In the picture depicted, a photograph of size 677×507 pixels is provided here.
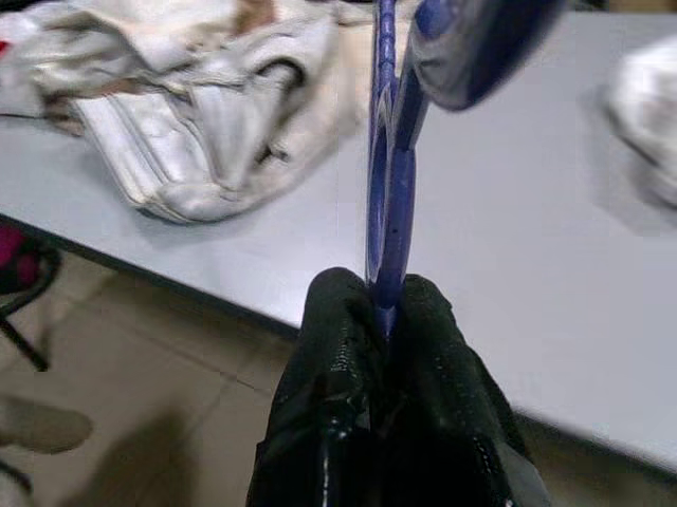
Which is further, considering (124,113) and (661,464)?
(124,113)

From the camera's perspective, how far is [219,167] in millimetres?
322

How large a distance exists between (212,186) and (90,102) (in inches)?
4.75

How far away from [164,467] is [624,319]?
0.909 meters

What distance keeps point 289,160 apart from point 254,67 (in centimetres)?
8.8

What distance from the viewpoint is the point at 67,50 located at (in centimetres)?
45.0

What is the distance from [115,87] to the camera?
0.454 meters

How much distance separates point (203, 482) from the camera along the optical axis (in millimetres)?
845

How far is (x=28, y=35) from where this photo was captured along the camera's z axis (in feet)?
1.524

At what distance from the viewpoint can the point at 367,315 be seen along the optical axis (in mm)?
77

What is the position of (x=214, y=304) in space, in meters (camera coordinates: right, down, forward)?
(-0.079, 0.034, 0.274)

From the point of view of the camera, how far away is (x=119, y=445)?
2.971 feet

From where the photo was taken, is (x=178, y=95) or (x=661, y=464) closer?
(x=661, y=464)

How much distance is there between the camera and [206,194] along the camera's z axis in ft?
1.002

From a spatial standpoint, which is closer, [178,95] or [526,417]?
[526,417]

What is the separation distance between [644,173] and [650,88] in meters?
0.142

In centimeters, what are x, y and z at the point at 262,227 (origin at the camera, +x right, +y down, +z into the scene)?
(-5.4, -1.7, 30.7)
